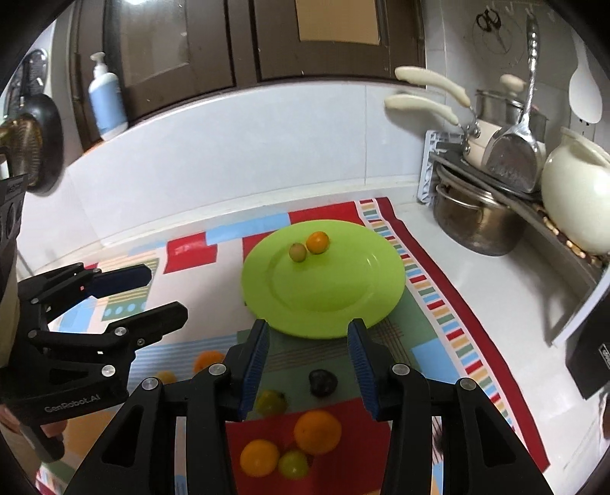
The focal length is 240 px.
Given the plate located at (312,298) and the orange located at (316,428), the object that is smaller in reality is the orange.
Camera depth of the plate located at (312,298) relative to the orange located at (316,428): farther.
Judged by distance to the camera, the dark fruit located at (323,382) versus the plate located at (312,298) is closer.
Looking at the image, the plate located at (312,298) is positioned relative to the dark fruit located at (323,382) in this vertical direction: up.
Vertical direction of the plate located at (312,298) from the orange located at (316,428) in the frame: up
